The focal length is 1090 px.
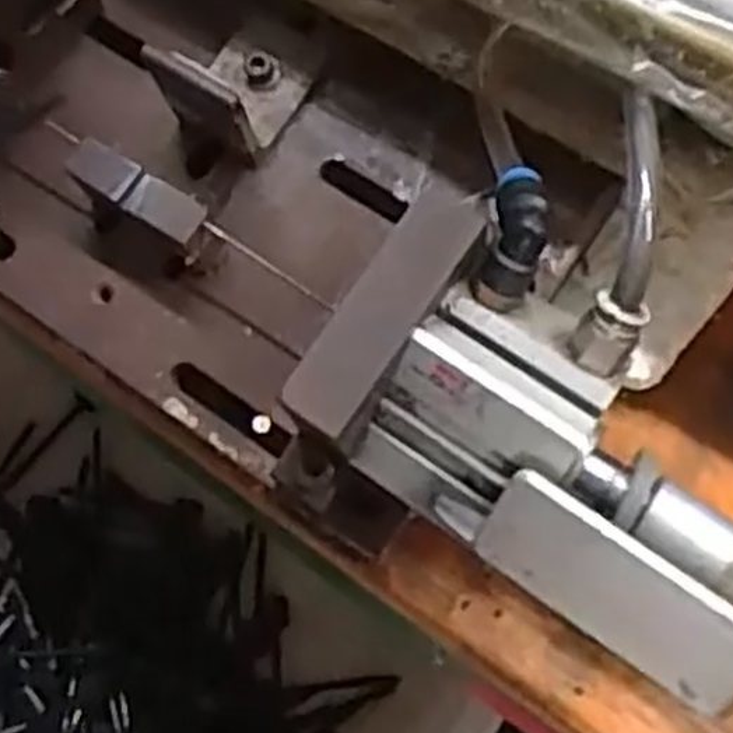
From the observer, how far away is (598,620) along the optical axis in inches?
11.52

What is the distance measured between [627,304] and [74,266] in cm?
18.7

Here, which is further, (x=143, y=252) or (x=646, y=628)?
(x=143, y=252)

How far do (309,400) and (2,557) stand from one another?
38.9 centimetres

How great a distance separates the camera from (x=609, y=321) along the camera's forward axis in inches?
11.13

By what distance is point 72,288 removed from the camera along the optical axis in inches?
14.32

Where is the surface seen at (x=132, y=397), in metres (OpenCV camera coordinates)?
(-0.079, 0.010, 0.369)

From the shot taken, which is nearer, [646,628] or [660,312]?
[646,628]

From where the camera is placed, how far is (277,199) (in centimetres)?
36.4

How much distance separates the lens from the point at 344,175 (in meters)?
0.365

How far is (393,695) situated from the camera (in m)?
0.620

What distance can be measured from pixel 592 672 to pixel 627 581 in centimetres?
8.1

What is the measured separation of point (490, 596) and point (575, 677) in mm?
34

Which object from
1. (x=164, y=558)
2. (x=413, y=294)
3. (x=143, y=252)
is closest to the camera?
(x=413, y=294)

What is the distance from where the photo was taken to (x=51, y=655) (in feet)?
1.833

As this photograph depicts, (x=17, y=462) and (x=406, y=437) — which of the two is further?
(x=17, y=462)

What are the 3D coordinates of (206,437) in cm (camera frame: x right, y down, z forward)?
(-5.1, 2.2, 35.1)

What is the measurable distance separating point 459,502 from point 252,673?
0.346 m

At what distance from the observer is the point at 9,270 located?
1.211 ft

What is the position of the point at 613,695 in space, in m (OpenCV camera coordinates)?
(0.074, 0.099, 0.346)

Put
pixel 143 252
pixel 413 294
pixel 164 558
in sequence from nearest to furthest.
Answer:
pixel 413 294, pixel 143 252, pixel 164 558

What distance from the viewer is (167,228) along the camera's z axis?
336 mm

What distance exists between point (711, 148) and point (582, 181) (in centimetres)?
5.0
